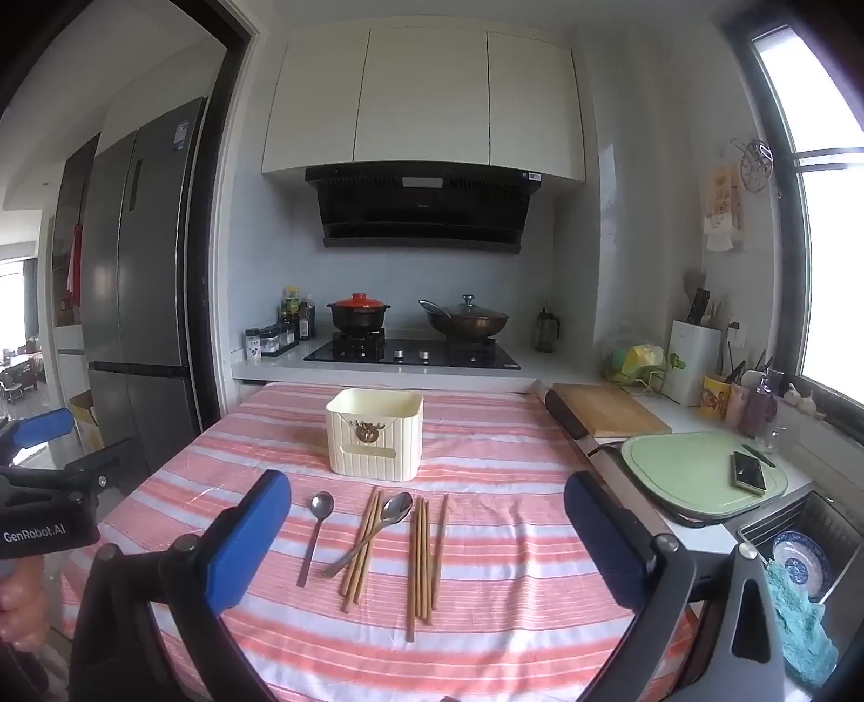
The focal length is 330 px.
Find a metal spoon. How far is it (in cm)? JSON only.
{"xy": [397, 508], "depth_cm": 47.2}
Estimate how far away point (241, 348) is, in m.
1.082
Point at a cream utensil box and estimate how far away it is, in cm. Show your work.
Position in the image: (373, 427)
Edge pixels: (328, 432), (422, 436)
Span in pixels = √((422 − 328)² + (436 − 432)²) = 94 px
Actual span ≈ 16.3 cm
Distance from the camera = focal length × actual span / span in pixels = 330 × 16.3 / 94 = 57.2 cm
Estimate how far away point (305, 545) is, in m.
0.391
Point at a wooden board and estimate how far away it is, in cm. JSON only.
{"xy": [604, 410], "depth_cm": 70.4}
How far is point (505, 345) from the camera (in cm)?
154.7
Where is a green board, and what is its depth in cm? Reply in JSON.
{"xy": [685, 468], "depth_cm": 44.3}
